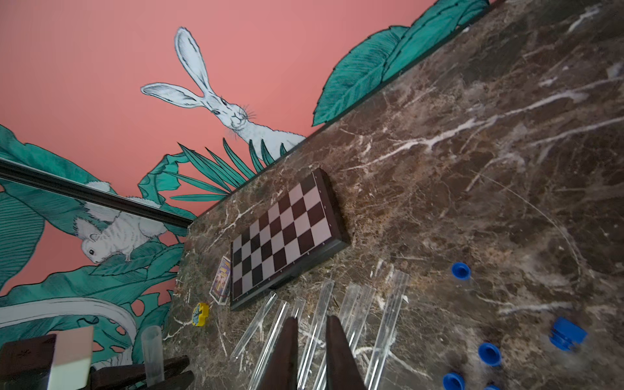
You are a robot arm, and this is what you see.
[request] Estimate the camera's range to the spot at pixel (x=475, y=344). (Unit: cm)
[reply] 20.6
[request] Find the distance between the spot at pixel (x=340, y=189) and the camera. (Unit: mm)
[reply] 383
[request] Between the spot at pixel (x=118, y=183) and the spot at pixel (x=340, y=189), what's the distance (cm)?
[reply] 69.1
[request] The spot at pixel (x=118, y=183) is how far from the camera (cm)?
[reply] 66.2
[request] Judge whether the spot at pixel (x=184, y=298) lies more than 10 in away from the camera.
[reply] Yes.
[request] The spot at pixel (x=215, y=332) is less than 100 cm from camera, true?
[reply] Yes.
